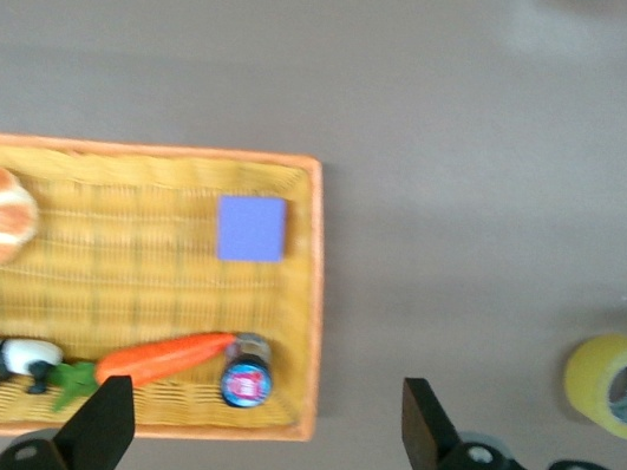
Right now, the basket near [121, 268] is 36.8 cm from the gripper tips.
